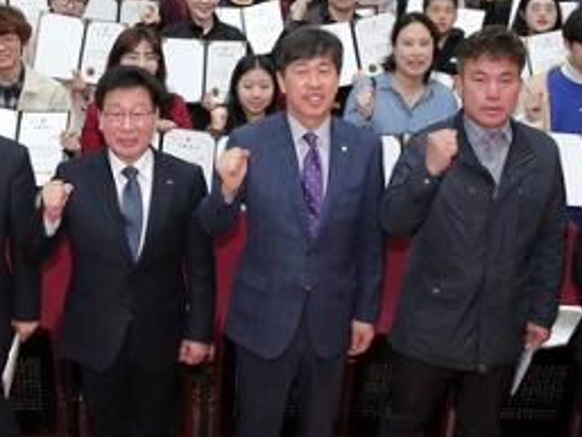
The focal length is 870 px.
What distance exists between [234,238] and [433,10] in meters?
2.20

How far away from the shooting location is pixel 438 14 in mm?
4772

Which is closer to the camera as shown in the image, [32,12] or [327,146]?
[327,146]

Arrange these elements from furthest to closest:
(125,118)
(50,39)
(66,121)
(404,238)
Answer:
1. (50,39)
2. (66,121)
3. (404,238)
4. (125,118)

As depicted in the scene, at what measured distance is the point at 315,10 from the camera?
503cm

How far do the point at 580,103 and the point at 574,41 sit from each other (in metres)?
0.28

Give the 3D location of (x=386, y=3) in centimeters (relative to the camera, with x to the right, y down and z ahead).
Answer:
(63, -145, 588)

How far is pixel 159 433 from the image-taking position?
2.86 meters

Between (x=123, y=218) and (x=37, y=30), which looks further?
(x=37, y=30)

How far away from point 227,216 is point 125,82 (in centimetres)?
48

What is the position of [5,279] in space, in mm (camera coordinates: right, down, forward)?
(-888, 192, 2640)

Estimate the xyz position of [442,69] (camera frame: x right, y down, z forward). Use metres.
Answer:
(0.80, -0.81, 4.74)

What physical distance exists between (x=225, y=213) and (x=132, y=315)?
450 millimetres

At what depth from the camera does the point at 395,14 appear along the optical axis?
524 cm

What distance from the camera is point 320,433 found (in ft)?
9.46

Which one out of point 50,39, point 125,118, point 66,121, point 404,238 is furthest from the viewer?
point 50,39

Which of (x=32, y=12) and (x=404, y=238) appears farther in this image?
(x=32, y=12)

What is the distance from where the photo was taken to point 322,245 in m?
2.61

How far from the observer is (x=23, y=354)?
10.8 ft

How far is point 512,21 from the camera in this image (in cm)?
537

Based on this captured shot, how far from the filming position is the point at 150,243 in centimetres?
257

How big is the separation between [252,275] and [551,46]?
109 inches

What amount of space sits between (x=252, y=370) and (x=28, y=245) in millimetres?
799
